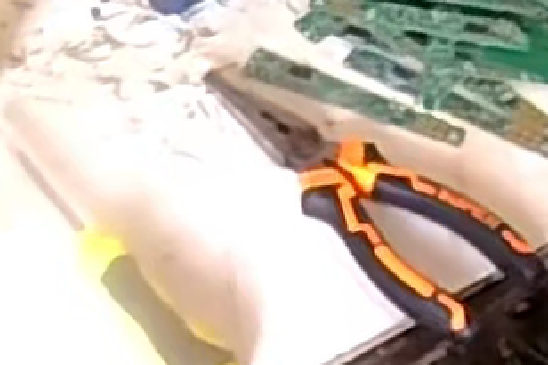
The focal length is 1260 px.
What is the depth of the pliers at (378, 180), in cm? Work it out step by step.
Opposite edges: (207, 86), (469, 311)
True span across the line of sight ≈ 13.8 cm
Span in pixels = √((469 - 207)² + (311 - 86)²) = 345 px
Depth = focal length · true span / span in pixels = 1260 · 13.8 / 345 = 50.4 cm
